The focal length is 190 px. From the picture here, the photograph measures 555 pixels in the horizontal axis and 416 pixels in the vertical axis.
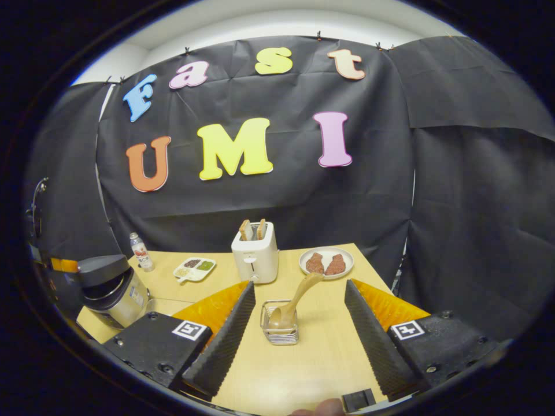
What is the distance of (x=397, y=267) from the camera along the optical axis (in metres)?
0.92

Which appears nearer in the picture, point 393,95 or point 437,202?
point 437,202

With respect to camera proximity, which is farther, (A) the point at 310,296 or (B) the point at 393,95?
(B) the point at 393,95

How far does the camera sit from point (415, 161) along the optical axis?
75.5cm

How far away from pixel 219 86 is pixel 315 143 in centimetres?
63.5

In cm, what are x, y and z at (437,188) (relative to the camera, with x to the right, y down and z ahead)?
(74.6, -11.3, 62.7)

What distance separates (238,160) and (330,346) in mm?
880

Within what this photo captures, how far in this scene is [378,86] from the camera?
0.71 m

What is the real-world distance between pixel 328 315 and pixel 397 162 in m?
0.87

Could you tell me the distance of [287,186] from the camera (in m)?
0.87

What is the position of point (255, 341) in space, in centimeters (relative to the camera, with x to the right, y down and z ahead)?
(-6.4, 35.7, 33.1)

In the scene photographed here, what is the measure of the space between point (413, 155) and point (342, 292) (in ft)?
2.84

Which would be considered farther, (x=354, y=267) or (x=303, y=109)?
(x=303, y=109)

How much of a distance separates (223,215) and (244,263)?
41.4 centimetres

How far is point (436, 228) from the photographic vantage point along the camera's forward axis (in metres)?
0.65

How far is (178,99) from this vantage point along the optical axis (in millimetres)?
721

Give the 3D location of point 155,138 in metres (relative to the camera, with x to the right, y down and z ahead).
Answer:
(-0.646, -0.403, 0.748)

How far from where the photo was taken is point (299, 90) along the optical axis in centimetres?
77.4

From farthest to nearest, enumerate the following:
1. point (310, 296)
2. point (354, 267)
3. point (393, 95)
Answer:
point (393, 95)
point (354, 267)
point (310, 296)

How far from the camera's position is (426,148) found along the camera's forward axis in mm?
657

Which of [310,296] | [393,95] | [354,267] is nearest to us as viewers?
[310,296]

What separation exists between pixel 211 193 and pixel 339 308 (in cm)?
77.4

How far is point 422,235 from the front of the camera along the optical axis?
2.436 ft
